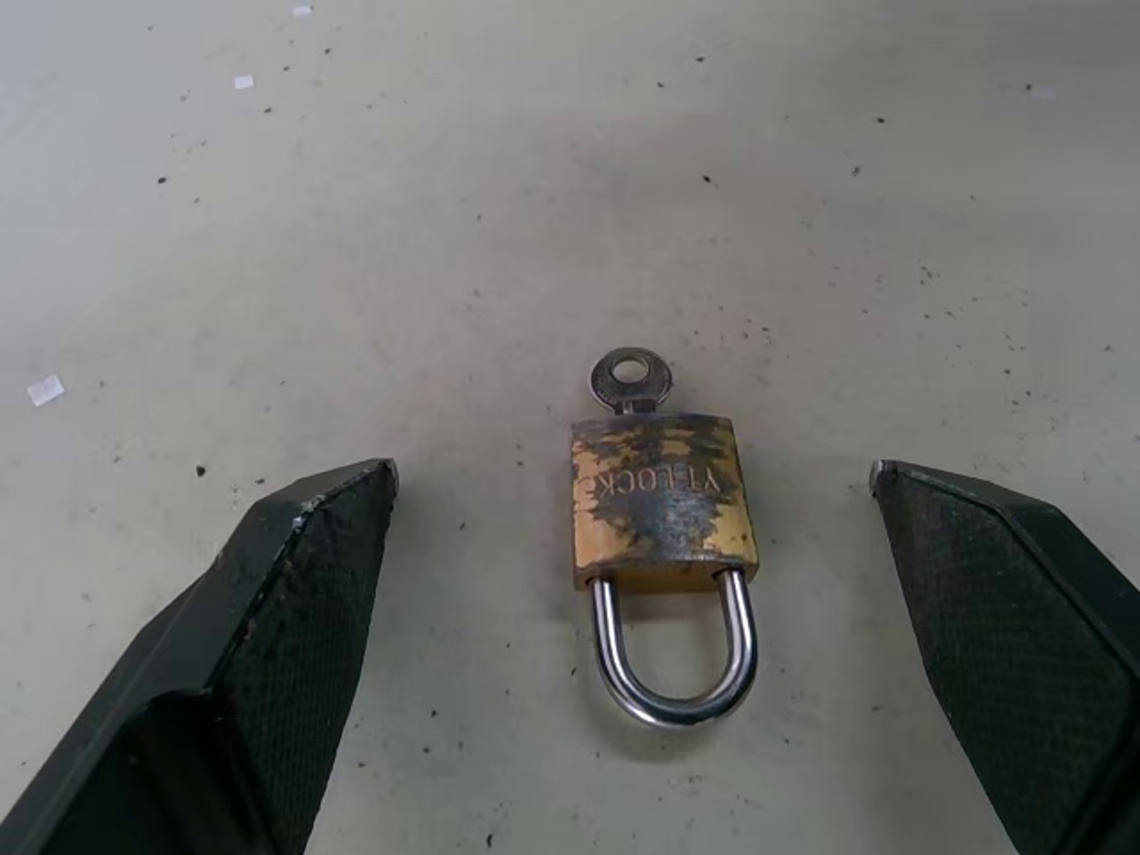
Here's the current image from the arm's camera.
How wide is the brass padlock located at [663, 526] where the fingers would close on it? Write numbers in words. Two centimetres.
Quick one: depth of the brass padlock located at [663, 526]? Write numbers in words. Nine centimetres.
